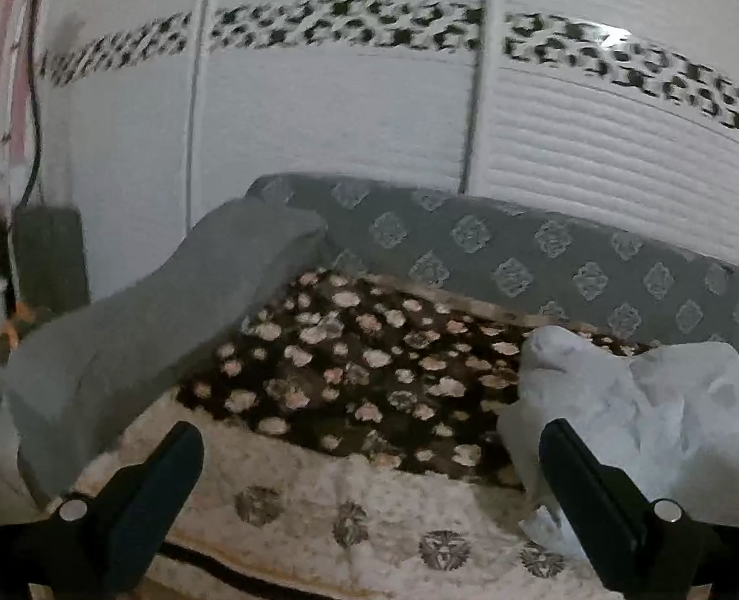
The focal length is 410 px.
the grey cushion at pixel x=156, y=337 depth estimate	534mm.
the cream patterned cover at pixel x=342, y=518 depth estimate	356mm.
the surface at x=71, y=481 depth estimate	343mm.
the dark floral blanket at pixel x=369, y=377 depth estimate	589mm.
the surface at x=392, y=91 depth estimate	1016mm.
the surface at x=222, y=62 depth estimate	1078mm.
